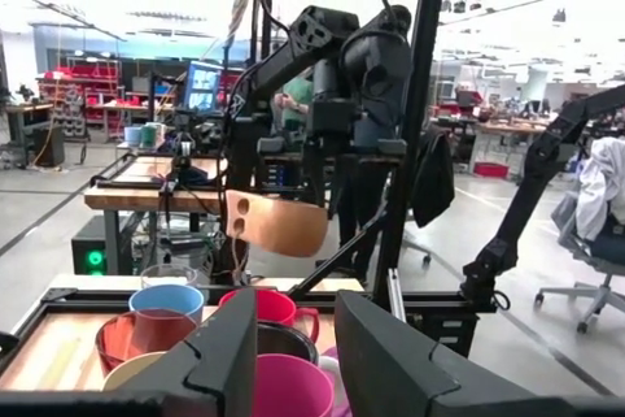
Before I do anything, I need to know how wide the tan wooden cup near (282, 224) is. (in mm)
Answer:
68 mm
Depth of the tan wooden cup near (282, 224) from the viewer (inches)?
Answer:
20.2 in
